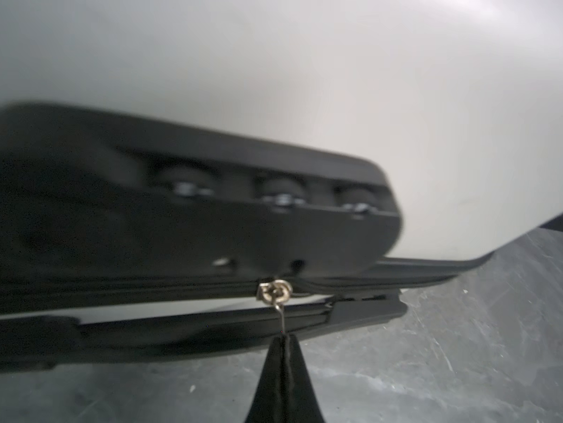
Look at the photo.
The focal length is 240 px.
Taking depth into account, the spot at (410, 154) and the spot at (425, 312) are two hundred thirty-three millimetres apart.
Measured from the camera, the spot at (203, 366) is one hundred sixty-four millimetres away.
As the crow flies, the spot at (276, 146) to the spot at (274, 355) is sixty-four millimetres.
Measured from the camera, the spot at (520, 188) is eighty-eight millimetres away.
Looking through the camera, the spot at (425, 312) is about two hundred thirty-seven millimetres away.
